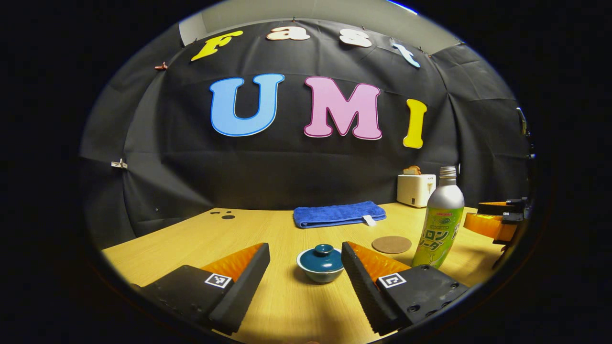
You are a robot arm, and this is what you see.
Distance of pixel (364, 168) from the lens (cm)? Approx. 66.9 centimeters
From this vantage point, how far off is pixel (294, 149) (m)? Approx. 0.610 meters
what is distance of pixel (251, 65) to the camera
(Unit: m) Approx. 0.491 meters
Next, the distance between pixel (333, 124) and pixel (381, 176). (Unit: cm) Approx. 36.9 centimeters
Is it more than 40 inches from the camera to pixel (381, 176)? Nope
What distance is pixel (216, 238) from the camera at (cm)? Approx. 32.1 centimeters
